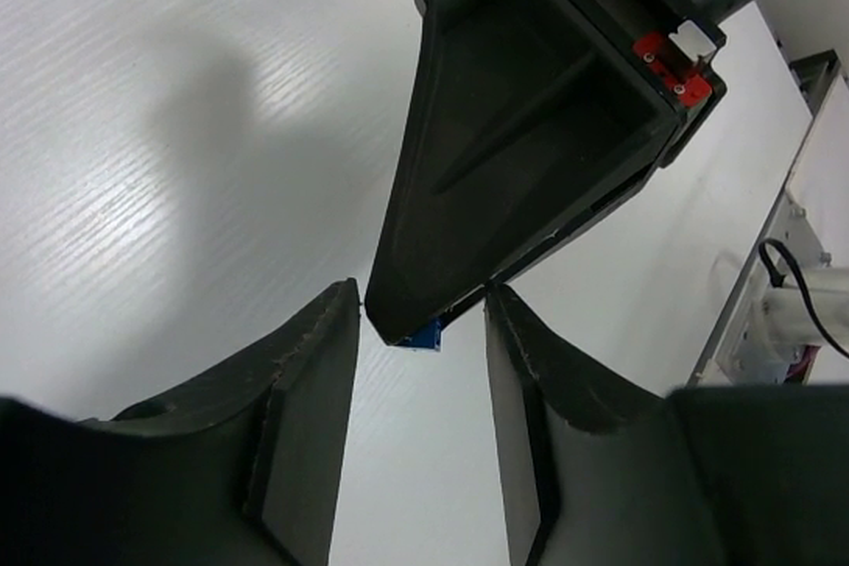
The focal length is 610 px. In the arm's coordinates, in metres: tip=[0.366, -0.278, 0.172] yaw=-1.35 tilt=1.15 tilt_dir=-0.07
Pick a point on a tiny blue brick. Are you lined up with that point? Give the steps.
Tiny blue brick: pixel (426, 339)
Where the gripper would land if lowered vertically: (419, 298)
Gap right in the picture: about 0.004 m
Gap up in the picture: about -0.009 m
Picture right, in the arm's axes = (cos(yaw), sin(yaw)) = (cos(-1.35), sin(-1.35)) = (0.219, -0.976)
Picture up, in the arm's axes = (-sin(yaw), cos(yaw)) = (0.976, 0.219)
Move = gap right * picture right + gap up * picture up = 0.004 * (0.219, -0.976) + (-0.009) * (0.976, 0.219) = (-0.008, -0.006) m
New position = tip + move = (0.366, -0.278) + (-0.008, -0.006) = (0.358, -0.284) m
Distance to move = sqrt((-0.008)^2 + (-0.006)^2) = 0.010 m
Lined up (within 0.02 m)? 0.010 < 0.02, so yes
